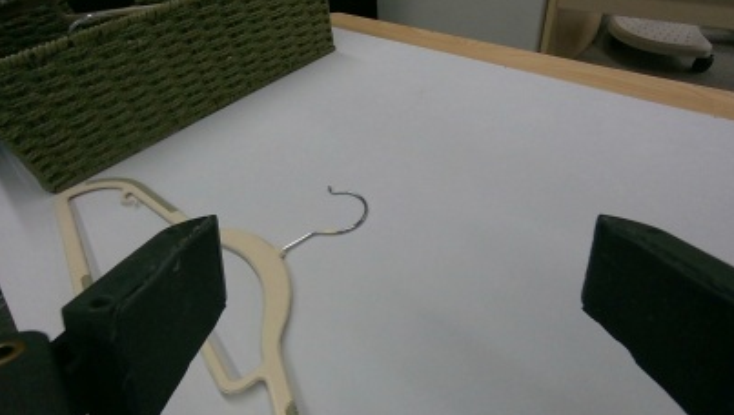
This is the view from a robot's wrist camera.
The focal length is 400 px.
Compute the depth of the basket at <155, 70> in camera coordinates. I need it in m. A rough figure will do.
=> Around 0.39 m.
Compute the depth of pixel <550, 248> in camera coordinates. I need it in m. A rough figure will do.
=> Around 0.26 m.
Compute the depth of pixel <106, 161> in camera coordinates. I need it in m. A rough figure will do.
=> Around 0.39 m.
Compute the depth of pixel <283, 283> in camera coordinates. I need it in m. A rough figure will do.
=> Around 0.26 m.
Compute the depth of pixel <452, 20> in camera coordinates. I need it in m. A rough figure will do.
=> Around 1.60 m.
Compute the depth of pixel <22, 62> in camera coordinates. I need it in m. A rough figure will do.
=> Around 0.32 m.
